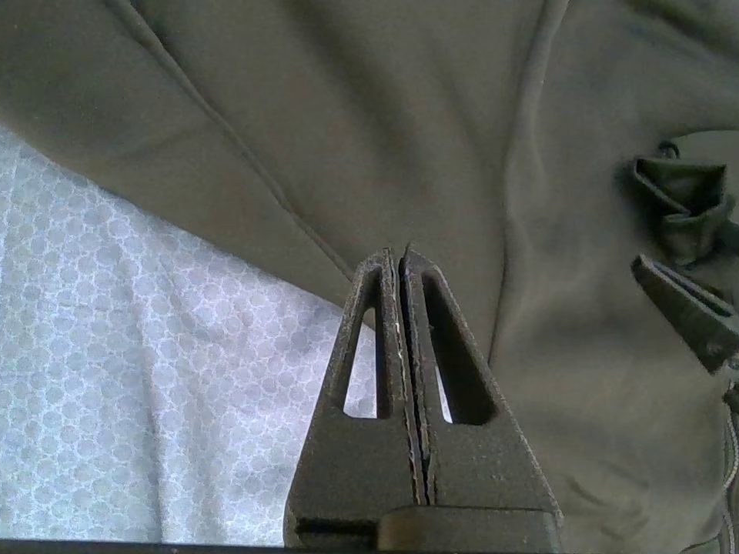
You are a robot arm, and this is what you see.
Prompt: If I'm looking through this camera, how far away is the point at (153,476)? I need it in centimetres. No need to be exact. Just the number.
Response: 19

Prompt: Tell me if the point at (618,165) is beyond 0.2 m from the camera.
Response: yes

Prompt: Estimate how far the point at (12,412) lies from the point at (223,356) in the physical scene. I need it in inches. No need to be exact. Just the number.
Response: 3

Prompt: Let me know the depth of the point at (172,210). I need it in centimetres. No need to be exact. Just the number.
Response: 19

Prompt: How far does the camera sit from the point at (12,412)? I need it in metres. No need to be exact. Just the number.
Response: 0.19

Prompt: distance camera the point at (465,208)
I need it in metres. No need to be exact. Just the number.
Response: 0.24

